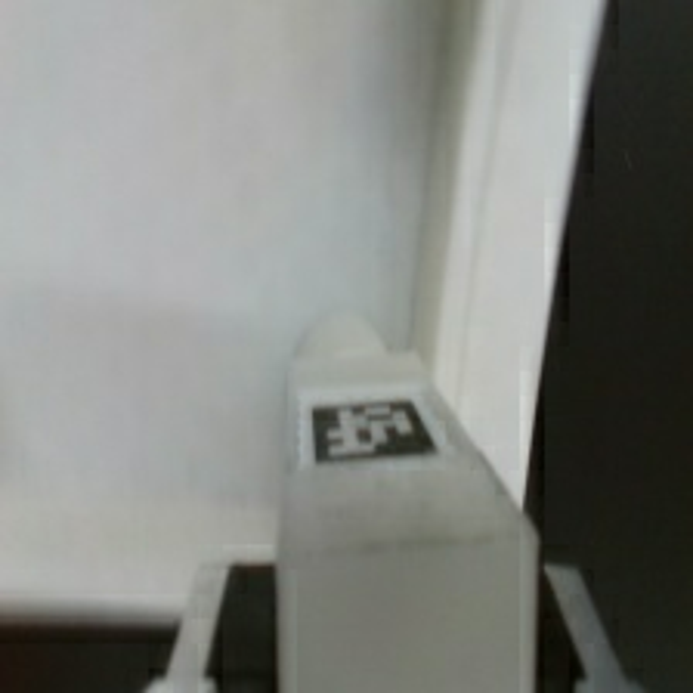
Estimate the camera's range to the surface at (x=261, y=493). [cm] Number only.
14.8
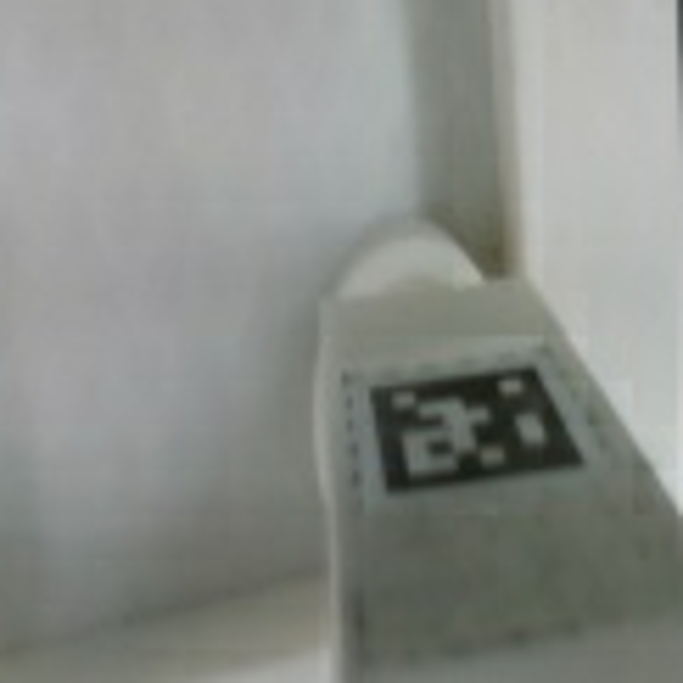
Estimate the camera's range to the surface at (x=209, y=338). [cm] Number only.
16.5
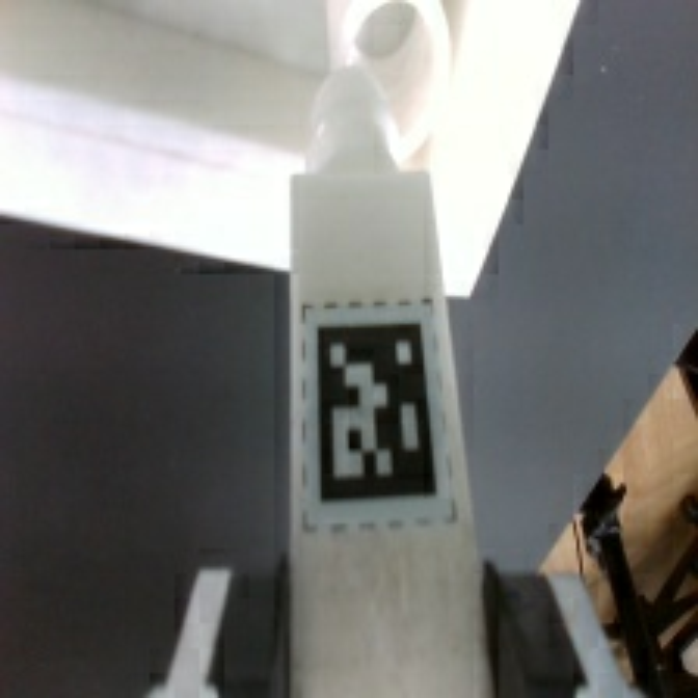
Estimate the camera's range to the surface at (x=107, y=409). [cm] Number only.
23.1
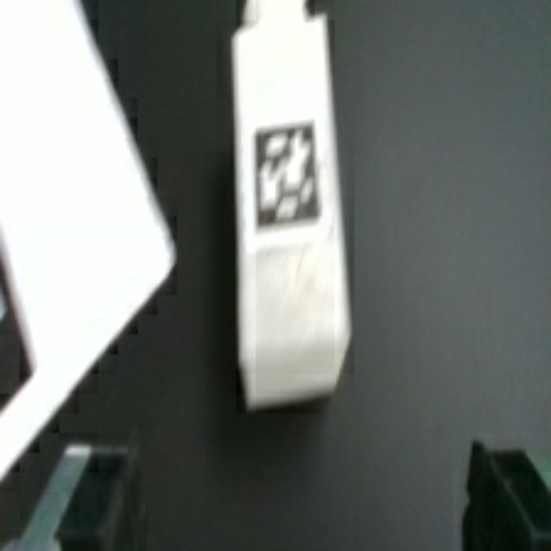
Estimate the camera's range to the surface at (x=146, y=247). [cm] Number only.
14.8
